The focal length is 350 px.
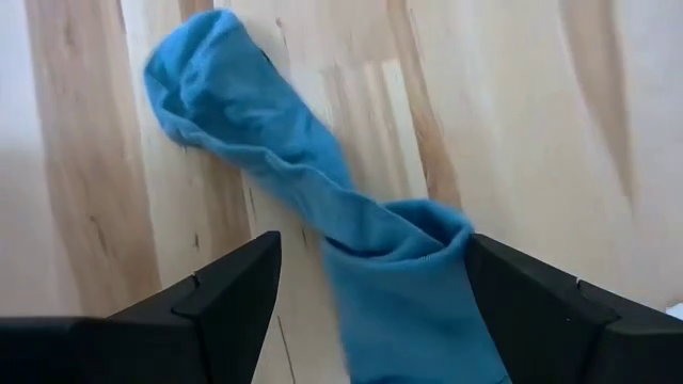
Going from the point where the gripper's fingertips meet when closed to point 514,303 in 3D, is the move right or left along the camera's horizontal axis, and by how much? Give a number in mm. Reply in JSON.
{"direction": "right", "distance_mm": 30}

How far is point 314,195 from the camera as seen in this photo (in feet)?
0.461

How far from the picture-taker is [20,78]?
0.550 ft

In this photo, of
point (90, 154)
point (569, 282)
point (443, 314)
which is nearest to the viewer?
point (569, 282)

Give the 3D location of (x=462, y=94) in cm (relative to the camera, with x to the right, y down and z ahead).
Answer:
(6.4, -5.4, 18.6)

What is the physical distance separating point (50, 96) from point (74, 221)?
63 millimetres

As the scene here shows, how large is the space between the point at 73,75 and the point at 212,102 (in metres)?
0.079

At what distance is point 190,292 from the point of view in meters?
0.066

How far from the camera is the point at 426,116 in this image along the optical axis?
18.3 centimetres

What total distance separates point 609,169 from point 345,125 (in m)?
0.147

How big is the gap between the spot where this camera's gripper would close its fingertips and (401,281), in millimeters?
27

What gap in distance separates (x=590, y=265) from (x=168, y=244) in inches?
8.48

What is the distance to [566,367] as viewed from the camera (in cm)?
6.6

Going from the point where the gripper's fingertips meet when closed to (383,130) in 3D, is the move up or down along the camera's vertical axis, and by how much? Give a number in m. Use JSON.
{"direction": "up", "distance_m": 0.053}

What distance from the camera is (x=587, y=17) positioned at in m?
0.197

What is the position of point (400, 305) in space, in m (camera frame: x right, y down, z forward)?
(0.023, 0.044, 0.139)

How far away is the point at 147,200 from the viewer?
16.6cm

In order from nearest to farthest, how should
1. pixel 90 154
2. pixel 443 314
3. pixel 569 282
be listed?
pixel 569 282, pixel 443 314, pixel 90 154

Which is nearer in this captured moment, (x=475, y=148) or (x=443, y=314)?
(x=443, y=314)

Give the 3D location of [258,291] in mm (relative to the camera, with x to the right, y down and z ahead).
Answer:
(-21, 24, 85)

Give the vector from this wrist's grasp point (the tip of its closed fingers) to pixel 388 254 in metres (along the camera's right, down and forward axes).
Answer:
(0.007, 0.003, 0.019)

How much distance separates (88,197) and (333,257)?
12.3 cm

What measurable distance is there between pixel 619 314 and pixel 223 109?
154 millimetres

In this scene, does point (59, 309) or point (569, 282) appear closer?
point (569, 282)

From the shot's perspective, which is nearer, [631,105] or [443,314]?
[443,314]

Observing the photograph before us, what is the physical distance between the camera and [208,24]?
16.4 centimetres

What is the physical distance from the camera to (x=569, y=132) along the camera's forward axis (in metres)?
0.188
